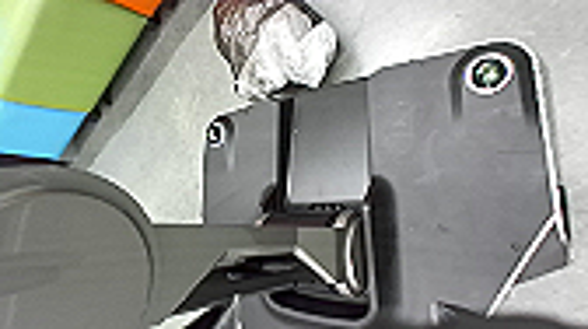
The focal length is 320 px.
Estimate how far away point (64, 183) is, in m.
0.185
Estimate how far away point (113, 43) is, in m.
1.268
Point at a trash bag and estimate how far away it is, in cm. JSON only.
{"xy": [274, 36], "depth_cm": 76.0}
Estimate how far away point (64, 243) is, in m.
0.179
